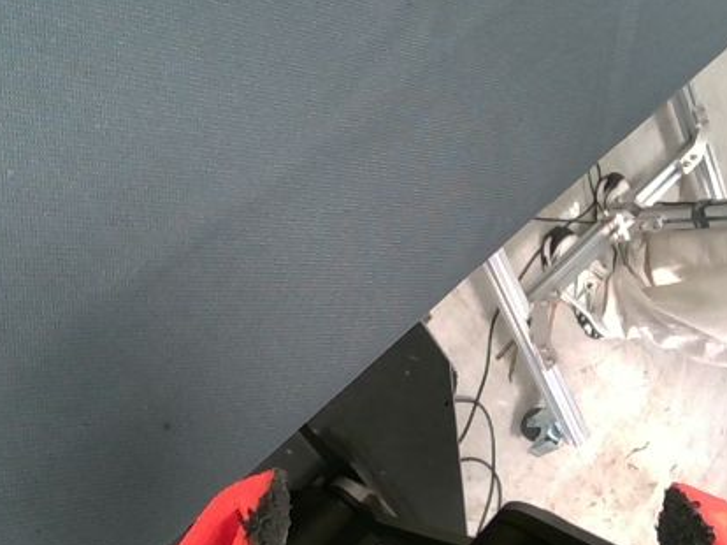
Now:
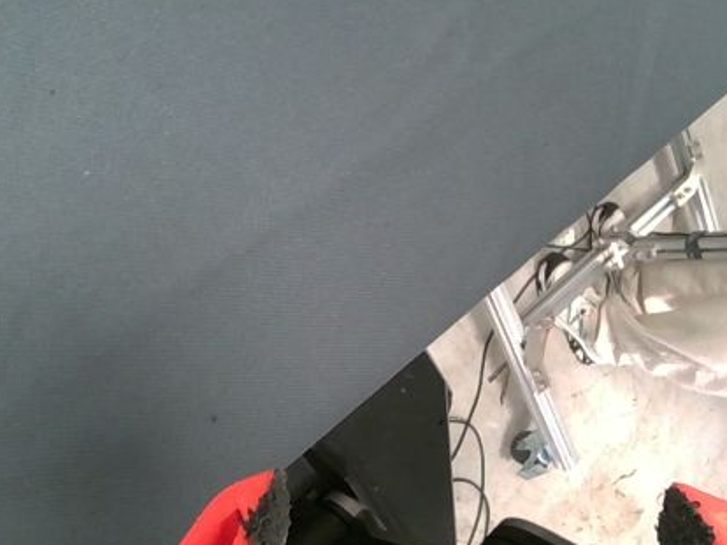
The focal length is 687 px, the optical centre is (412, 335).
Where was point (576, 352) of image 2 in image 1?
[584, 327]
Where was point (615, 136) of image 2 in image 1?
[595, 107]
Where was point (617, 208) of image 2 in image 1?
[622, 178]
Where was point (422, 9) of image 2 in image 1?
out of view
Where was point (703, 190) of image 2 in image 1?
[709, 157]
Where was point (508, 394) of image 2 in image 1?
[516, 371]
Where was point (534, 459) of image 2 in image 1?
[545, 436]
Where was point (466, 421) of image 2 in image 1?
[474, 400]
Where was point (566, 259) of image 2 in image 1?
[571, 232]
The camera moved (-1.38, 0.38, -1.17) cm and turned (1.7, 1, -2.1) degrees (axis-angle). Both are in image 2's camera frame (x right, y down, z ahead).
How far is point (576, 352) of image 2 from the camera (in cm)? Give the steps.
In image 1: (584, 327)
Lens distortion: small
With the camera's turn undone = (584, 327) rotated by (-1.7, -1, 2.1) degrees = (571, 353)
Disparity in x = 571 - 576 = -5 px, too small to triangulate
Depth by eye ≈ 162.0 cm
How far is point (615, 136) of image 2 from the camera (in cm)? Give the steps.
In image 1: (595, 107)
Lens distortion: small
With the camera's turn undone = (595, 107) rotated by (-1.7, -1, 2.1) degrees = (588, 137)
Disparity in x = 588 - 615 = -27 px
Pixels from centre = 588 - 412 = 176 px
Depth = (focal length × move right - pixels from centre × move ahead) / disparity = (687 × (-1.38) - 176 × (-1.17)) / (-27) = (-948.06 - (-205.92)) / (-27) = -742.14 / (-27) = 27.5 cm
